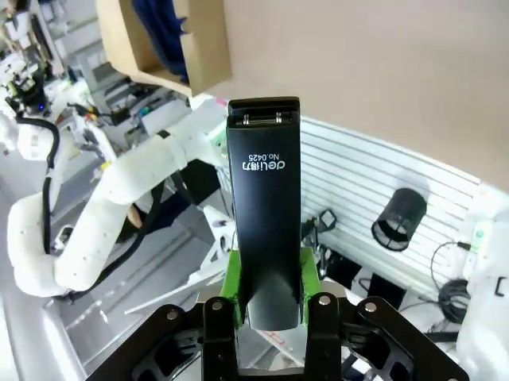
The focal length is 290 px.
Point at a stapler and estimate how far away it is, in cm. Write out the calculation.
Position in the image: (262, 199)
Edge pixels: (235, 214), (300, 213)
Span in the image = sqrt((300 - 235)^2 + (214 - 213)^2) = 65 px
Real span: about 2.6 cm
Depth = focal length * real span / span in the image = 290 * 2.6 / 65 = 11.6 cm
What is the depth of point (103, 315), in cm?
298.9
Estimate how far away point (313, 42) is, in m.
0.318
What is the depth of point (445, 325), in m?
0.570
